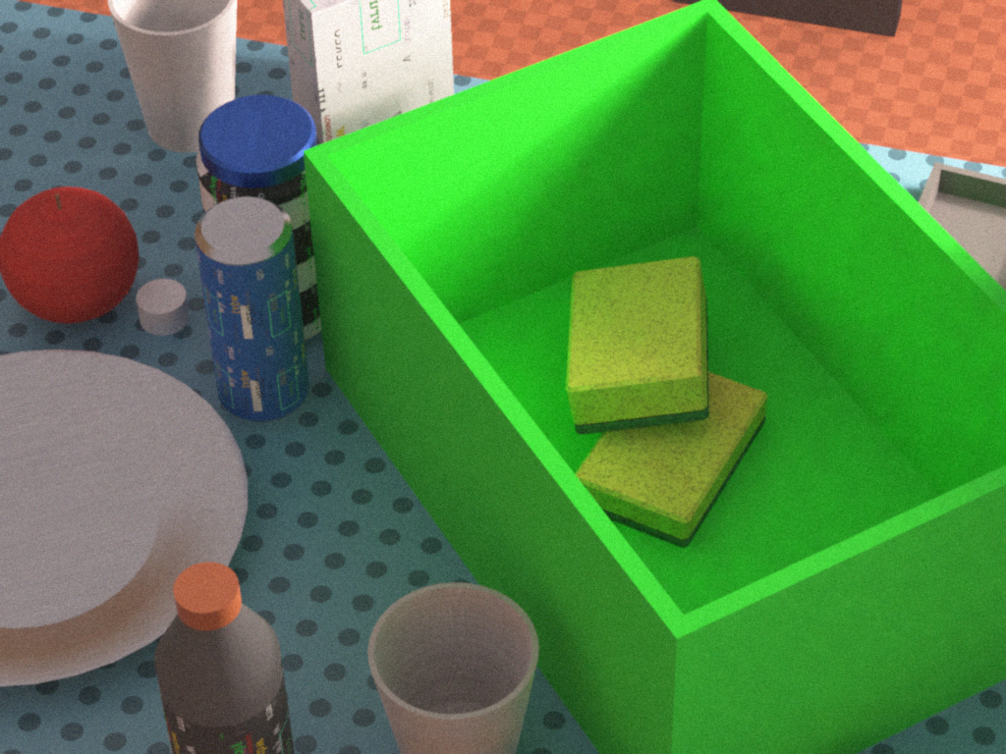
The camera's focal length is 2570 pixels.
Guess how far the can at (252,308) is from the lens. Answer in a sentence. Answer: From the look of it, the can at (252,308) is 1.40 metres from the camera.
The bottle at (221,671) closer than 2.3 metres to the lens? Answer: yes
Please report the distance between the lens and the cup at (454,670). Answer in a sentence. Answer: From the lens, the cup at (454,670) is about 1.32 metres away.
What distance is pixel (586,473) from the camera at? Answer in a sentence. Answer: Seen from the camera, pixel (586,473) lies at a depth of 1.41 metres.
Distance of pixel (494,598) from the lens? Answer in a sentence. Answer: Pixel (494,598) sits 1.28 metres from the camera.
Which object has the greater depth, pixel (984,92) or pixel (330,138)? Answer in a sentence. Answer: In terms of distance to the camera, between pixel (984,92) and pixel (330,138) the larger belongs to pixel (984,92).
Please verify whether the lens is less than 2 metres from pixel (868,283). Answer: yes
